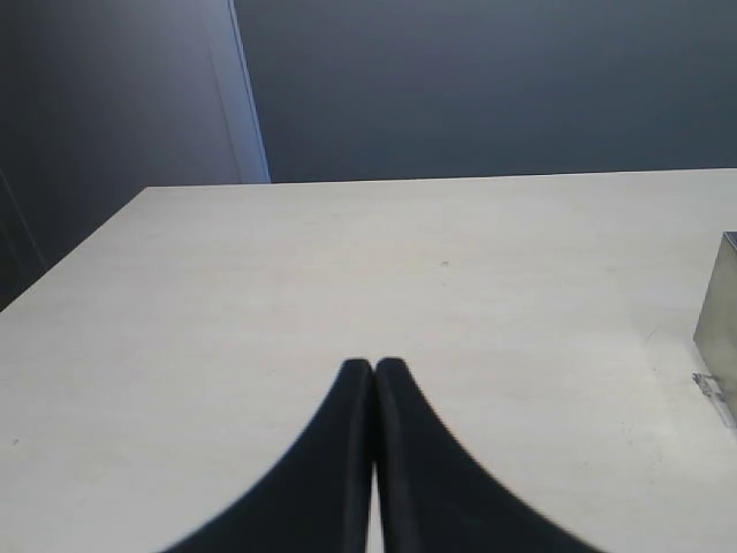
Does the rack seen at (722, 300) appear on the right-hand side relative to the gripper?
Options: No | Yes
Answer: Yes
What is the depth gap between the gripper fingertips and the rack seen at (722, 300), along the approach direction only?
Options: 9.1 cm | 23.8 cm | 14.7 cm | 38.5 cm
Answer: 23.8 cm
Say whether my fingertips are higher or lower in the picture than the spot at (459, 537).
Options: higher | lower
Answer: higher
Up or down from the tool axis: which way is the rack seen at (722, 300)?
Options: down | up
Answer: down
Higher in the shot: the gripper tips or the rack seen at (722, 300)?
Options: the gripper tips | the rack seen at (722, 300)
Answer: the rack seen at (722, 300)
